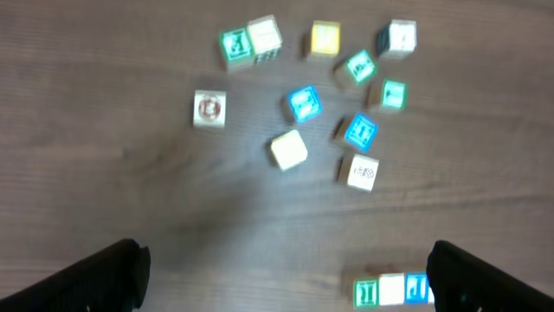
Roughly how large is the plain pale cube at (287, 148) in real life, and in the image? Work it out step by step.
Physical size ≈ 3.4 cm
Endpoints: (281, 135), (296, 165)
Apparent size = √((296 − 281)² + (165 − 135)²) = 34 px
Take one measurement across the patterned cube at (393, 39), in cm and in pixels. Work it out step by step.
Physical size ≈ 4.3 cm
Endpoints: (376, 39), (415, 39)
Apparent size = 415 − 376 = 39 px
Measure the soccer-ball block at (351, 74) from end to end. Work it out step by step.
Physical size ≈ 4.5 cm
Endpoints: (338, 83), (373, 60)
Apparent size = √((373 − 338)² + (83 − 60)²) = 42 px
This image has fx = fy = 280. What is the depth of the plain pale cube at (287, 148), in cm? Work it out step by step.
Distance from the camera = focal length × physical size / apparent size = 280 × 3.4 / 34 = 28.0 cm
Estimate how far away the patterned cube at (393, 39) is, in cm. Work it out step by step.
Distance from the camera = focal length × physical size / apparent size = 280 × 4.3 / 39 = 30.9 cm
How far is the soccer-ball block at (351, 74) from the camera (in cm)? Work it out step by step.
Distance from the camera = focal length × physical size / apparent size = 280 × 4.5 / 42 = 30.0 cm
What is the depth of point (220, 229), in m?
0.31
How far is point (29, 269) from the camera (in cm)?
27.5
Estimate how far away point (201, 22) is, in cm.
30.9
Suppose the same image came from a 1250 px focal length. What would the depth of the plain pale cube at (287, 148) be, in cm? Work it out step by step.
Distance from the camera = focal length × physical size / apparent size = 1250 × 3.4 / 34 = 125.0 cm
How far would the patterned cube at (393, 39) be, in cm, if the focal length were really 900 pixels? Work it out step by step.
Distance from the camera = focal length × physical size / apparent size = 900 × 4.3 / 39 = 99.2 cm
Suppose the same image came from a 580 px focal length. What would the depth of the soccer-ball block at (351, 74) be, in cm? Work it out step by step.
Distance from the camera = focal length × physical size / apparent size = 580 × 4.5 / 42 = 62.1 cm
